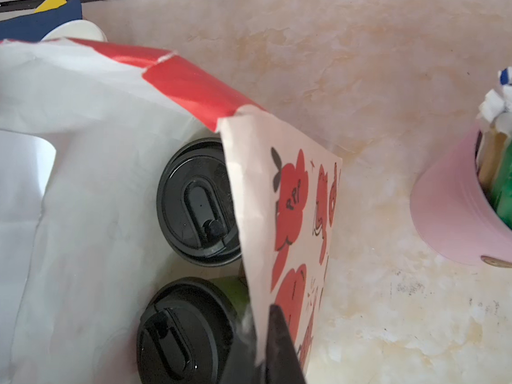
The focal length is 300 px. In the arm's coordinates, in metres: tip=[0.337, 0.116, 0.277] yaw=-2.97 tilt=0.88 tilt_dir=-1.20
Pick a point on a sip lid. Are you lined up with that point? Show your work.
Sip lid: at (189, 316)
Where the gripper would land if lowered vertically: (313, 293)
Gap right in the image ≈ -0.079 m
Gap up in the image ≈ -0.010 m
Image right, in the arm's axes = (cos(yaw), sin(yaw)) = (cos(-2.97), sin(-2.97)) = (-0.985, -0.171)
Image up, in the arm's axes = (-sin(yaw), cos(yaw)) = (0.171, -0.985)
Move = gap right · image right + gap up · image up = -0.079 · (-0.985, -0.171) + (-0.010) · (0.171, -0.985) = (0.076, 0.023) m
Goal = tip + move = (0.337, 0.116) + (0.076, 0.023) = (0.413, 0.139) m
Length of the move = √(0.076² + 0.023²) = 0.079 m
Lined up (within 0.02 m)? 0.079 ≥ 0.02, so no
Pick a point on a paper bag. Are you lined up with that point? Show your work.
Paper bag: at (29, 280)
Where the gripper would land if lowered vertically: (313, 293)
Gap right in the image ≈ -0.132 m
Gap up in the image ≈ 0.013 m
Image right, in the arm's axes = (cos(yaw), sin(yaw)) = (cos(-2.97), sin(-2.97)) = (-0.985, -0.171)
Image up, in the arm's axes = (-sin(yaw), cos(yaw)) = (0.171, -0.985)
Move = gap right · image right + gap up · image up = -0.132 · (-0.985, -0.171) + 0.013 · (0.171, -0.985) = (0.132, 0.010) m
Goal = tip + move = (0.337, 0.116) + (0.132, 0.010) = (0.469, 0.126) m
Length of the move = √(0.132² + 0.010²) = 0.132 m
Lined up (within 0.02 m)? 0.132 ≥ 0.02, so no
